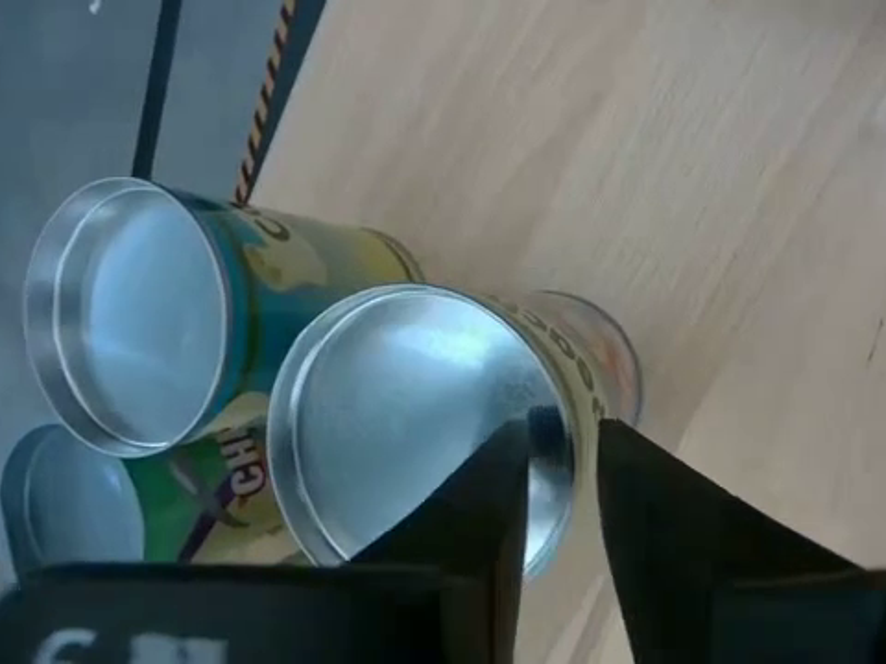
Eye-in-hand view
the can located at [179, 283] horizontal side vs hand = left
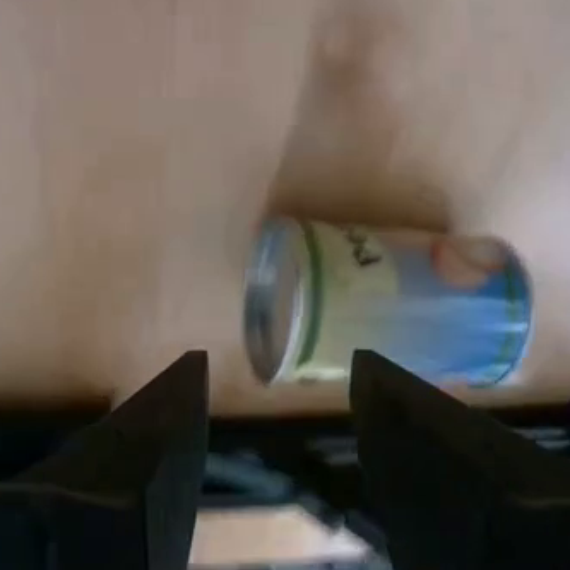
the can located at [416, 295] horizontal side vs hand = right
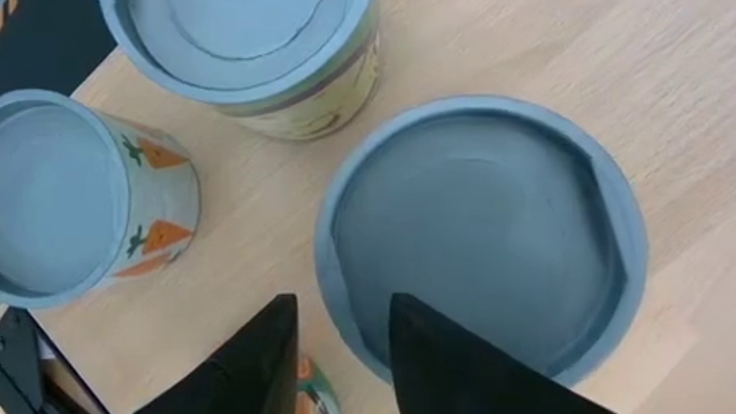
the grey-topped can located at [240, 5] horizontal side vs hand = left
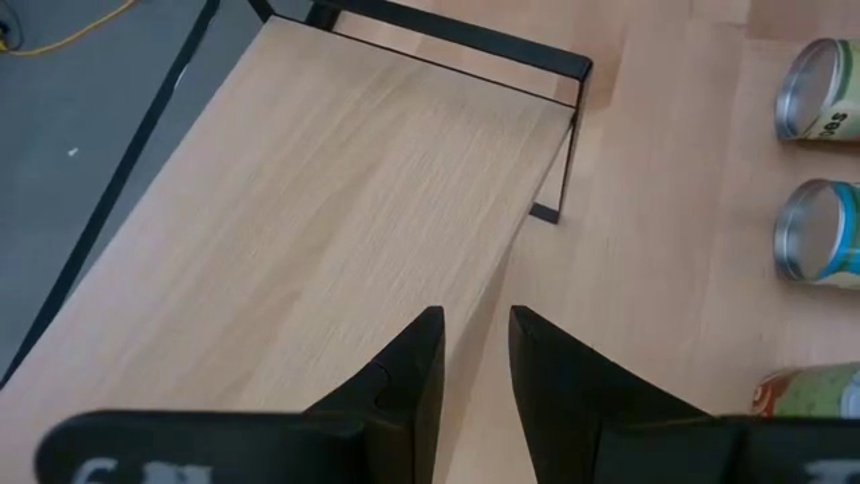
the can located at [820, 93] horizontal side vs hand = right
